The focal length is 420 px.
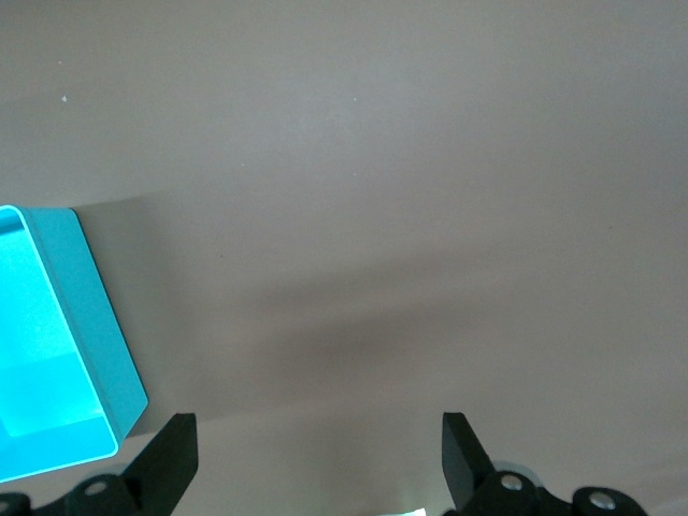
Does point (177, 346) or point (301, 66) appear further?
point (177, 346)

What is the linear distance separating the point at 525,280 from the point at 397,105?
286mm

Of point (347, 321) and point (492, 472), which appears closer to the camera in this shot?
point (492, 472)

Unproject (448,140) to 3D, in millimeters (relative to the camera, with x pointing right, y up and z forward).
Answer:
(128, 154, 524)

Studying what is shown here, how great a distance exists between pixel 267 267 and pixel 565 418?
488mm

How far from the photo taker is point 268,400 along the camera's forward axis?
0.61 m

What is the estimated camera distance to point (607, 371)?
59.2 cm

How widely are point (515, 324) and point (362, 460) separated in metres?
0.30

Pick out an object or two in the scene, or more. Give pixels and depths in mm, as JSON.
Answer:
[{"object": "teal bin", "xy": [103, 334], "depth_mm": 548}]

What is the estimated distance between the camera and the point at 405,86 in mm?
511

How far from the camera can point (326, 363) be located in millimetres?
594

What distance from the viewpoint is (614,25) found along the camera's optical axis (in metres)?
0.49

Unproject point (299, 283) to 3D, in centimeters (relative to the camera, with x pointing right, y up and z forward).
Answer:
(-6.5, -2.8, 56.8)

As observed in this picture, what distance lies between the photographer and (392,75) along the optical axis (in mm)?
508

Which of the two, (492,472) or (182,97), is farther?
(182,97)

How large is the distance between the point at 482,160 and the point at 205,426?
21.38 inches

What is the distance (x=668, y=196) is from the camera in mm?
537

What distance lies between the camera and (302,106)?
518 millimetres
